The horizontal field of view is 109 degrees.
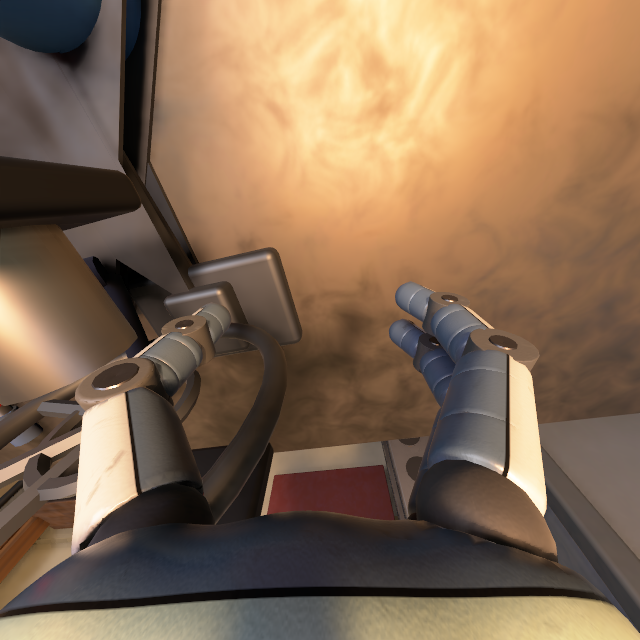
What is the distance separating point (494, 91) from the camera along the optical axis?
184 millimetres

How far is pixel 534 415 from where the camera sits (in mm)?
50

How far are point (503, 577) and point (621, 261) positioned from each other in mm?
392

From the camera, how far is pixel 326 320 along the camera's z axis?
0.29 m

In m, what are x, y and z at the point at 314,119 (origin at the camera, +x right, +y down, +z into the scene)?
(-0.005, -0.174, 0.195)

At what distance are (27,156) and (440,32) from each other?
1.104 ft

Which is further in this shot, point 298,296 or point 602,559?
point 602,559

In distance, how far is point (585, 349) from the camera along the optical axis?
302 mm

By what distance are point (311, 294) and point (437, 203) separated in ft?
0.53

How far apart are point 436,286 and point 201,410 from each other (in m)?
0.41

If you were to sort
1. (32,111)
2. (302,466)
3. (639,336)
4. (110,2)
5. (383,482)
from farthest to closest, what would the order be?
(302,466) > (383,482) > (639,336) > (32,111) > (110,2)

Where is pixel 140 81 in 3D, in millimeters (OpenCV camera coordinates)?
(-145, -192, 181)

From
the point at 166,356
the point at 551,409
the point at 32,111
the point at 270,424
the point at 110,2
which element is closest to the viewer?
the point at 166,356

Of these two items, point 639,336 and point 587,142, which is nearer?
point 587,142

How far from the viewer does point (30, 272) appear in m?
0.09

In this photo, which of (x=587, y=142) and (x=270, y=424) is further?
(x=587, y=142)

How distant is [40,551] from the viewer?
149.4 centimetres

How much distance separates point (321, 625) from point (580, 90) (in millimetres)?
341

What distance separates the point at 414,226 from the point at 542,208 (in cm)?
12.4

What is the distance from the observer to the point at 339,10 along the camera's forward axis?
0.17 meters

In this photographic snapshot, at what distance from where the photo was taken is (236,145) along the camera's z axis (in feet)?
0.67

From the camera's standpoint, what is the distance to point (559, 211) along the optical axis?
224 millimetres

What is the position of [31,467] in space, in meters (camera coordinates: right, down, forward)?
(-0.153, 0.078, 0.119)
